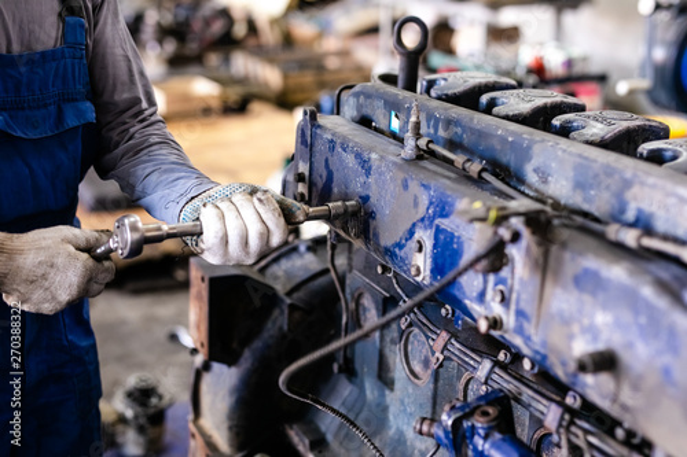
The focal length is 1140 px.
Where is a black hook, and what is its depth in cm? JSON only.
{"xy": [410, 54], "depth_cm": 147.4}
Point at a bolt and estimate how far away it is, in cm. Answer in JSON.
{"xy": [597, 361], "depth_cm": 100.6}
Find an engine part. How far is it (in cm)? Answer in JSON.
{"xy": [610, 129], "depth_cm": 121.0}
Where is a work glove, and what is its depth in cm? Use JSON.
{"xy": [235, 224], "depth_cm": 129.0}
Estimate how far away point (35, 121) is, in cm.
147.5
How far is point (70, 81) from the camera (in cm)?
152.4
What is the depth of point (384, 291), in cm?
145.5
